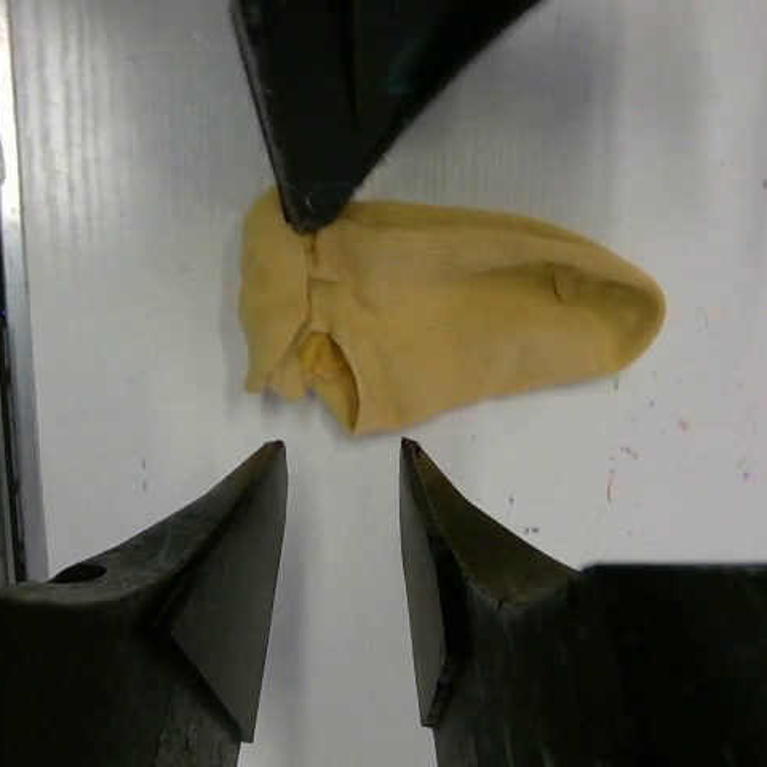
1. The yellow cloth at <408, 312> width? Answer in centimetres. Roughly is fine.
about 7 centimetres
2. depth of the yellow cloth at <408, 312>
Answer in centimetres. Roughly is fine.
about 22 centimetres
